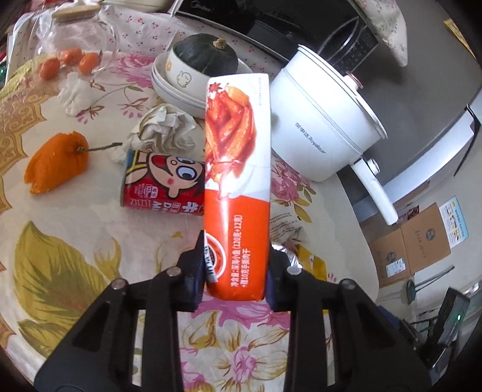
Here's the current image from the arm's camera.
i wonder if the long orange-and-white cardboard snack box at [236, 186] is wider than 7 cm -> no
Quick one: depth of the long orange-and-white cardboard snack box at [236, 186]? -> approx. 3.4 in
